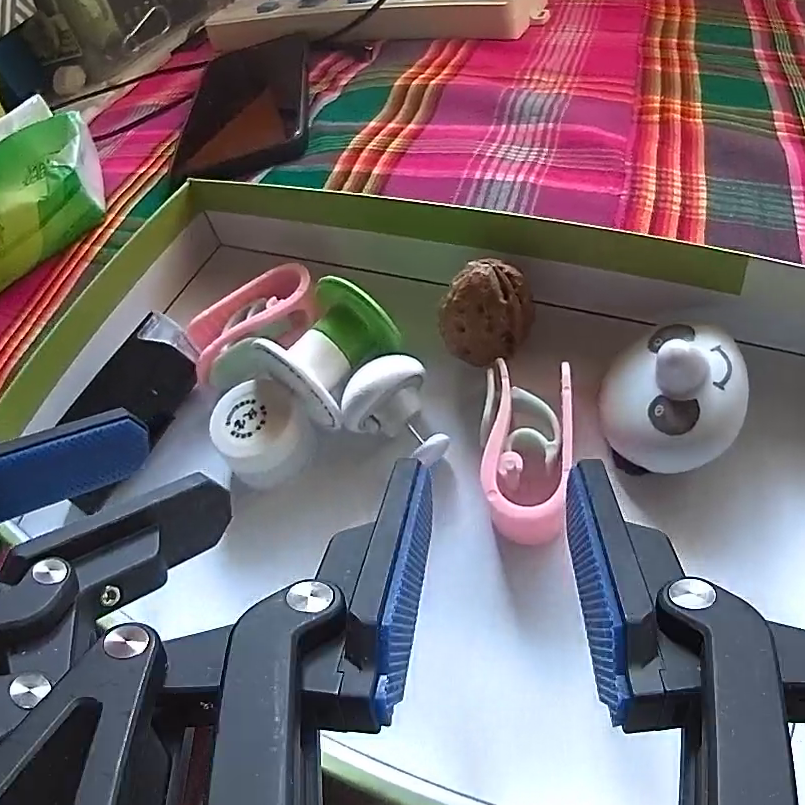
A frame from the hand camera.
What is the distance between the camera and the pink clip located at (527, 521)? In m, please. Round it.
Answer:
0.14 meters
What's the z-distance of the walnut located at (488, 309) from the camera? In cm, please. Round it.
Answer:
17 centimeters
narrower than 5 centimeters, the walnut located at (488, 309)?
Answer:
yes
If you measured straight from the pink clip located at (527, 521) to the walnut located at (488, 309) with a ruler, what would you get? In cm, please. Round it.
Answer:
6 centimeters
